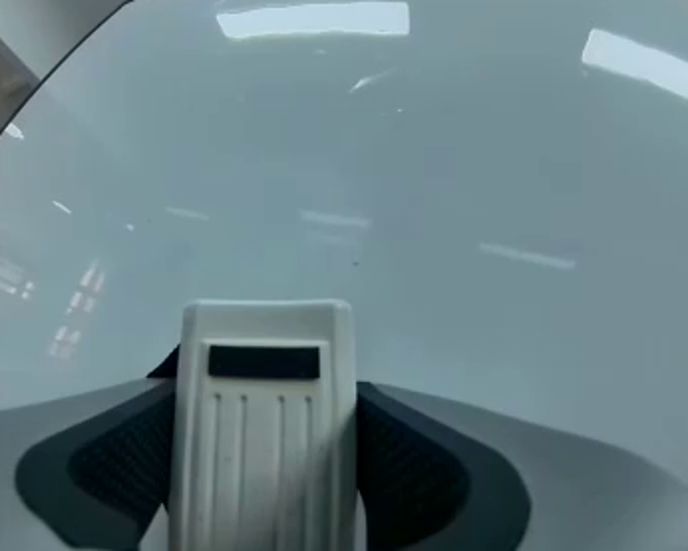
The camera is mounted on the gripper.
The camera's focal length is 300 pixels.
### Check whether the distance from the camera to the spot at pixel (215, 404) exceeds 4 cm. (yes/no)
yes

